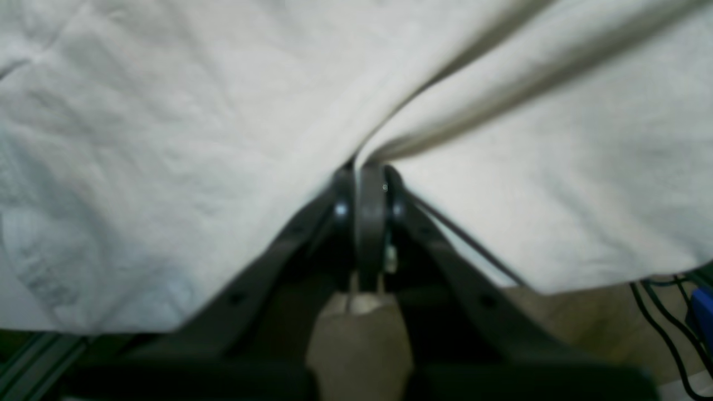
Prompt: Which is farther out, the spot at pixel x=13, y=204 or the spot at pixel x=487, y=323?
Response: the spot at pixel x=13, y=204

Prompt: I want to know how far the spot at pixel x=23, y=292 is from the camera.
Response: 15.2 cm

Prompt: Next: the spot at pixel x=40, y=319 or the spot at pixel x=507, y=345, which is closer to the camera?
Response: the spot at pixel x=507, y=345

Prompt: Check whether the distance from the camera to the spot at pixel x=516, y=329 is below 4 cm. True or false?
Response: false

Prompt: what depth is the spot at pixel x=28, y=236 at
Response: 14.3 cm

